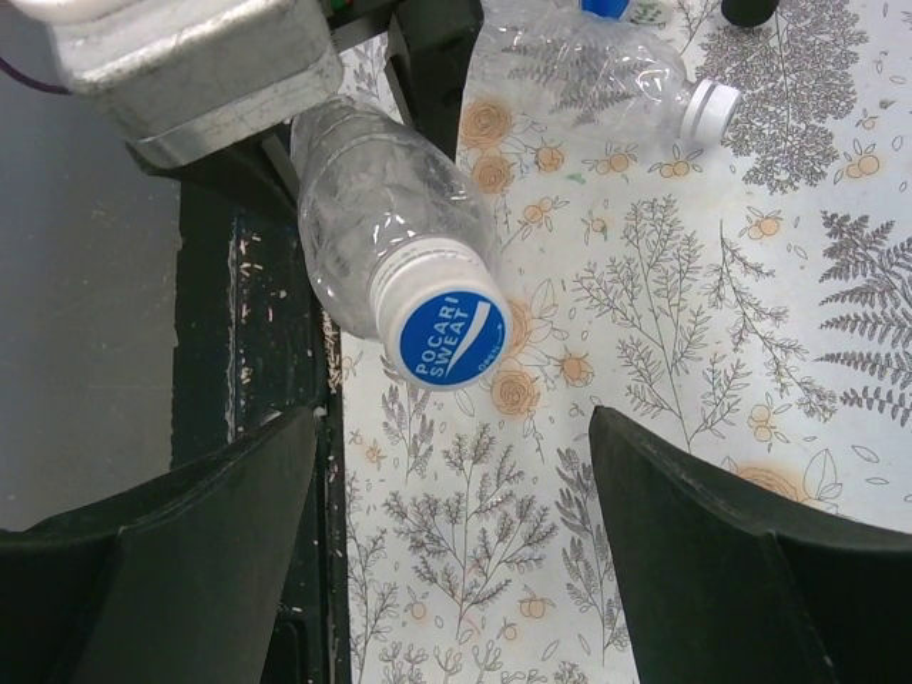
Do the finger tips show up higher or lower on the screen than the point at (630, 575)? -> higher
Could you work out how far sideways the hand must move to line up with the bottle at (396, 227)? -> left 14 mm
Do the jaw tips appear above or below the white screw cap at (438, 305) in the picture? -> below
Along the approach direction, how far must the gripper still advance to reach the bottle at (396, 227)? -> approx. 35 mm
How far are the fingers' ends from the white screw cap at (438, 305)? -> approx. 41 mm
